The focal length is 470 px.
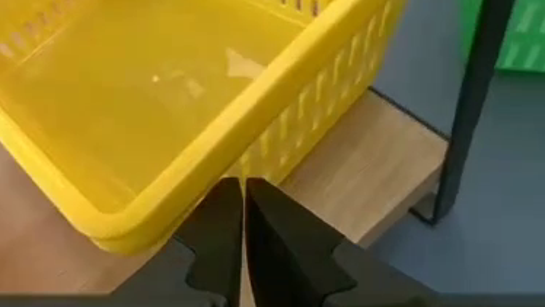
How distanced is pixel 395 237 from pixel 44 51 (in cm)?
16.2

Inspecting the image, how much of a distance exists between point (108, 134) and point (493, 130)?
148 mm

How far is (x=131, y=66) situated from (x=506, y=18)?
13.2 cm

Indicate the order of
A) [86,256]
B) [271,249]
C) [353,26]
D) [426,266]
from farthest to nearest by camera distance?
[426,266], [86,256], [353,26], [271,249]

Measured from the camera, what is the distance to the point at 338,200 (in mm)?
148

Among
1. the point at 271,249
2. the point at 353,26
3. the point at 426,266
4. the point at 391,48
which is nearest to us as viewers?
the point at 271,249

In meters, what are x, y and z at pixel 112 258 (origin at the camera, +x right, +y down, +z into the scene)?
(-0.051, 0.034, 0.148)

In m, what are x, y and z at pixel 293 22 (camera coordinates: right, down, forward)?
(0.008, -0.051, 0.184)

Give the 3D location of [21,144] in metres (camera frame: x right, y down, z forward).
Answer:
(-0.053, -0.002, 0.093)

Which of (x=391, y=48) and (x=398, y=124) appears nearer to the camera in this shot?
(x=398, y=124)

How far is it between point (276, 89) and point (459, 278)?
0.357 ft

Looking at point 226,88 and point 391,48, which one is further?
point 391,48

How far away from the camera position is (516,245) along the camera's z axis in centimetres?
17.5

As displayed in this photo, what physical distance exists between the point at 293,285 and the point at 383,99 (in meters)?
0.105

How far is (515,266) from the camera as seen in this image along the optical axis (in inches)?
6.75

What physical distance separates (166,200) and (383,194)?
79 mm

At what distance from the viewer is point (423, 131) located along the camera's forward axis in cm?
15.6

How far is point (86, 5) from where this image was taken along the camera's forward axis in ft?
0.663

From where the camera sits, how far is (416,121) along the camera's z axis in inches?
6.23

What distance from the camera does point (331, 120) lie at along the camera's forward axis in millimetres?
153

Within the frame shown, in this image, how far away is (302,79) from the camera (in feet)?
0.349

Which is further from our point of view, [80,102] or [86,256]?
[80,102]

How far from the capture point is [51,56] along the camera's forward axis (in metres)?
0.191
